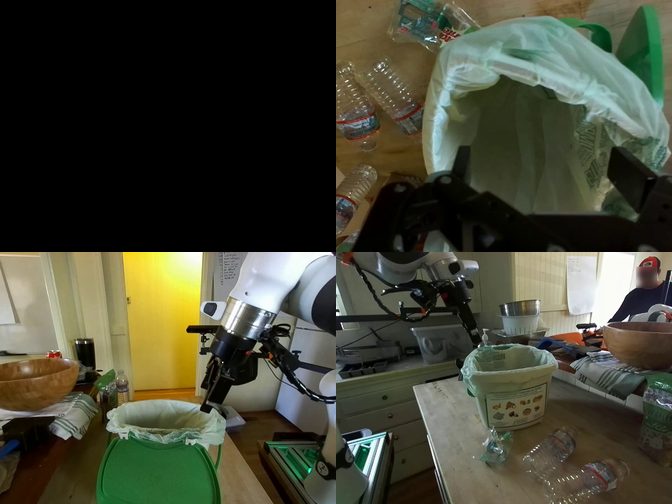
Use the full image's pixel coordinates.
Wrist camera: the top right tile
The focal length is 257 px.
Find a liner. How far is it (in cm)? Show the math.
Pixel: (565, 72)
Opposite edges: (432, 72), (663, 165)
Apparent size = √((663 − 432)² + (165 − 72)²) = 249 px
True size ≈ 19.1 cm
Distance from the camera = focal length × true size / apparent size = 257 × 19.1 / 249 = 19.7 cm
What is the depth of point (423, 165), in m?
0.61
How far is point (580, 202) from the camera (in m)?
0.29
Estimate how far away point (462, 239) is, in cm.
10.0
